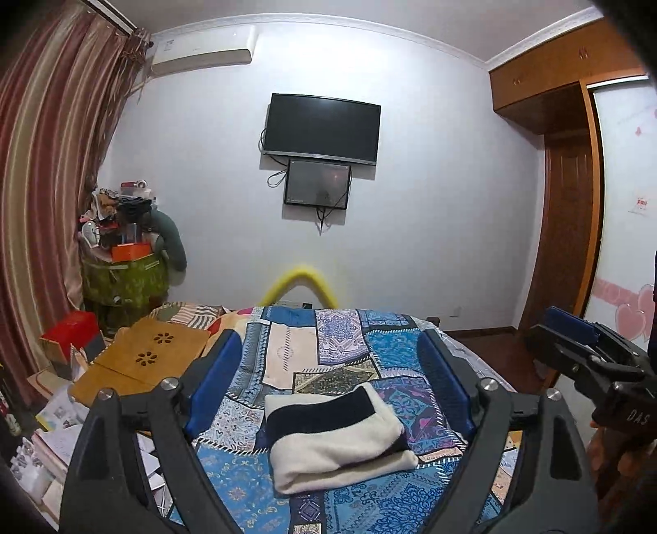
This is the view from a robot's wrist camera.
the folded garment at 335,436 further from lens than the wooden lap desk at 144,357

No

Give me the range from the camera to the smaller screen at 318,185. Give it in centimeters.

152 centimeters

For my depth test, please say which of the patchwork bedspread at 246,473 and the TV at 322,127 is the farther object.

The TV

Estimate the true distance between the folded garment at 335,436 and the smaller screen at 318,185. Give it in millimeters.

1418 millimeters

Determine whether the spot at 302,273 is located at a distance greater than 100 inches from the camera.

No

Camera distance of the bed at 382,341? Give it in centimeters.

85 centimeters

